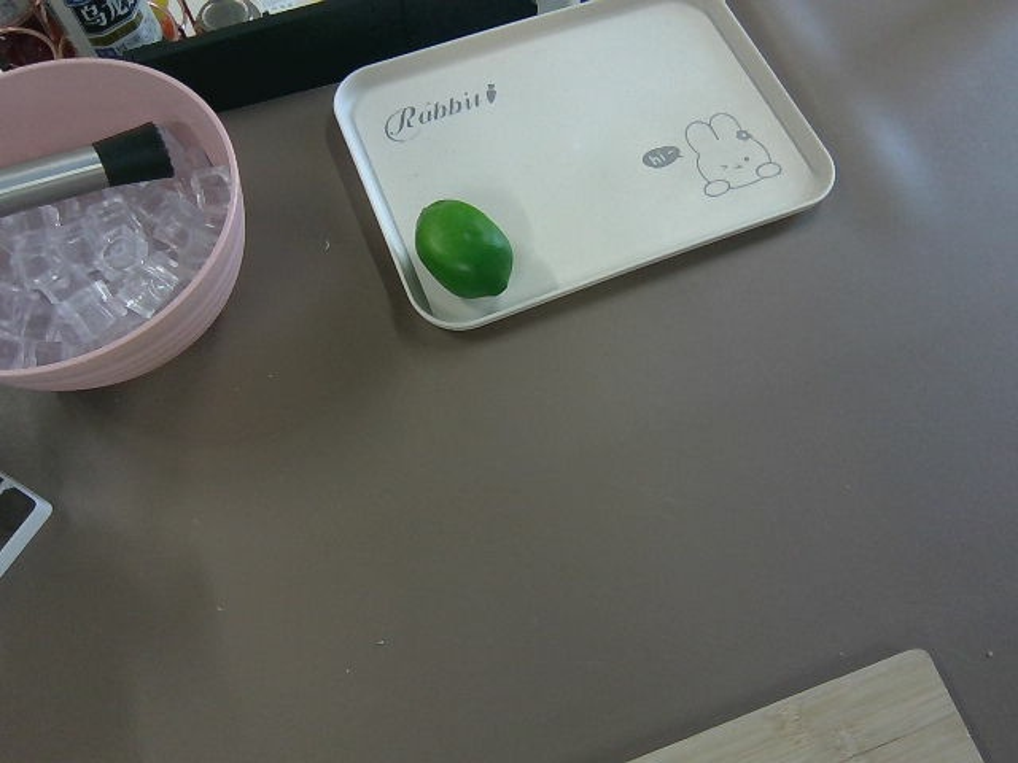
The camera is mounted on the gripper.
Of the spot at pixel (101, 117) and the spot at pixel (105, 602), the spot at pixel (101, 117) is higher.
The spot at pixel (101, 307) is 66 mm above the table.
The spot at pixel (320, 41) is 29 mm above the table.
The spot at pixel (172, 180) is 63 mm above the table.
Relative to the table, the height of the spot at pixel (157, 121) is 74 mm.
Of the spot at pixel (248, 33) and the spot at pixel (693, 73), the spot at pixel (248, 33) is higher.
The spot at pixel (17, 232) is 67 mm above the table.
